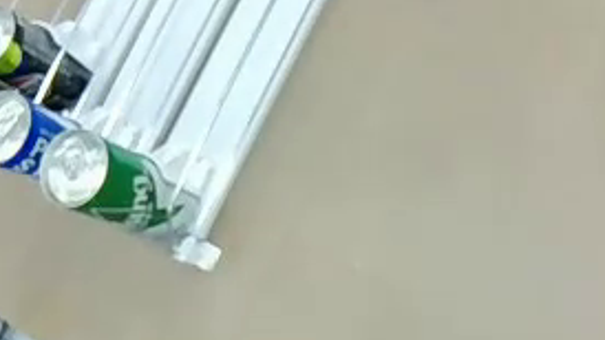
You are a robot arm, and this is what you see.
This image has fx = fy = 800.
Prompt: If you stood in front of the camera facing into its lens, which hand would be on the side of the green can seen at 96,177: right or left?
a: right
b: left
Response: a

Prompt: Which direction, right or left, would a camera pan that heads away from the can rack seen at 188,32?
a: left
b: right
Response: b

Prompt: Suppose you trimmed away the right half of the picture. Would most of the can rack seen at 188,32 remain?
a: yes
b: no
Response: a

